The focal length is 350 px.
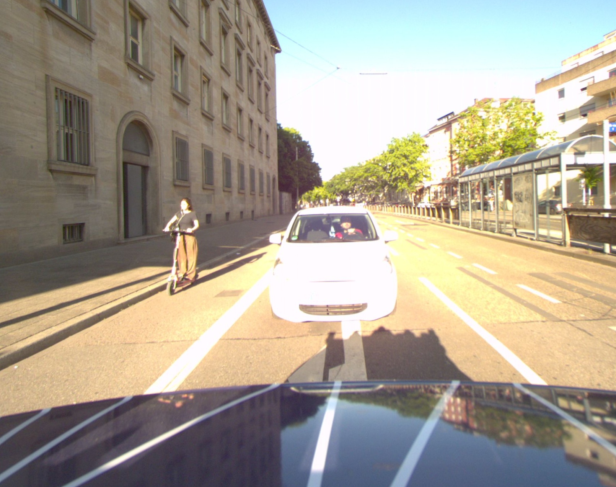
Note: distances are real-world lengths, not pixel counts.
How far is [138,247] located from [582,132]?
42454mm

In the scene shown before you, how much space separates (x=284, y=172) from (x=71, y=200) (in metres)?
42.6

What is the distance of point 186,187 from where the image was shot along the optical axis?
56.1 feet

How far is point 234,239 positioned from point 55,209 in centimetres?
697

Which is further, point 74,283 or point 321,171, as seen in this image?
point 321,171

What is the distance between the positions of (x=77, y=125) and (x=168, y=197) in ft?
17.3

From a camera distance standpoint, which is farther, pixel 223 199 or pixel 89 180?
pixel 223 199

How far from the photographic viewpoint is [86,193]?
10.7m

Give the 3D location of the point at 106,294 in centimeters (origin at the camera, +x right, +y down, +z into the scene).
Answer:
(-359, 89, 681)

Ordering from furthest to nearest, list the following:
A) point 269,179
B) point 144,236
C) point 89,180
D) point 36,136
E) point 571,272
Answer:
point 269,179 → point 144,236 → point 89,180 → point 36,136 → point 571,272

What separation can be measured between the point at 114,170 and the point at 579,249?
14538mm

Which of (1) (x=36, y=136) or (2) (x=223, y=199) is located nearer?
(1) (x=36, y=136)

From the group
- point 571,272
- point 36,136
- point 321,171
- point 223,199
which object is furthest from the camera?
point 321,171

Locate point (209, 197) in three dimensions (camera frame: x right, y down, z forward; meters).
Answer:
(-5.46, -2.65, 20.01)

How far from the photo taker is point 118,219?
40.0 ft

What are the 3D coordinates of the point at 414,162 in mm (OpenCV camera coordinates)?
(20109, -15056, 62316)

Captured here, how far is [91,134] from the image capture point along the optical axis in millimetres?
10805

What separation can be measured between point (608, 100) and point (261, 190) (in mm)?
35045

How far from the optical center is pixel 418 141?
208ft

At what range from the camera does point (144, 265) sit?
953cm

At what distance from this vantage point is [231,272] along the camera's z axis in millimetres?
9134

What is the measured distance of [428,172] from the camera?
59.8m

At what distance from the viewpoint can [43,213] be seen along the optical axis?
9.33m
